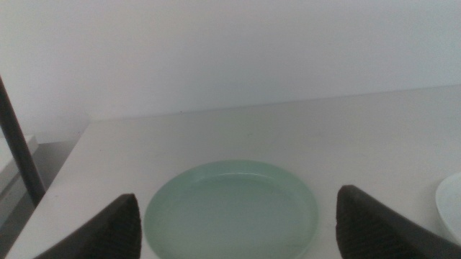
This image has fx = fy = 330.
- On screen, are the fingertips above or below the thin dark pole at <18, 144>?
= below
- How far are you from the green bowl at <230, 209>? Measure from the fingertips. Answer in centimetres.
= 26.6
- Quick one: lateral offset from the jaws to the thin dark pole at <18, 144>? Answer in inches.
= left: 10.5
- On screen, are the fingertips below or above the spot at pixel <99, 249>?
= above
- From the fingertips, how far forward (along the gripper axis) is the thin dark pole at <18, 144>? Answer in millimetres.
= 274
